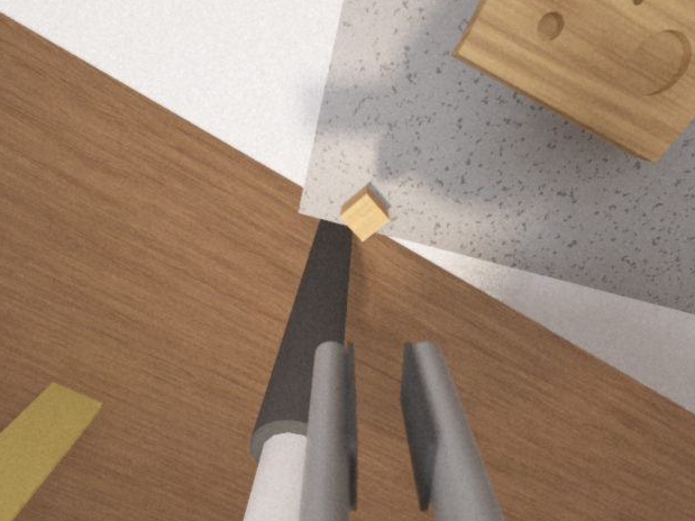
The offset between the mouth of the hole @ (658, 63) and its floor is 0.7 cm.
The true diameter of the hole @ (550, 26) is 1.4 cm.
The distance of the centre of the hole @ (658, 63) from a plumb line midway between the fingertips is 18.3 cm.
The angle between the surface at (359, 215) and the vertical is 90°.
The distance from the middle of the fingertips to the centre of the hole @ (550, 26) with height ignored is 14.3 cm.
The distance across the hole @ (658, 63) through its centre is 3.4 cm.
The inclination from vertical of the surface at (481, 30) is 90°.
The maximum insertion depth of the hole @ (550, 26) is 0.9 cm.
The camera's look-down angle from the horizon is 64°.
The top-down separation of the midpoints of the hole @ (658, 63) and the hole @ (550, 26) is 6.7 cm.
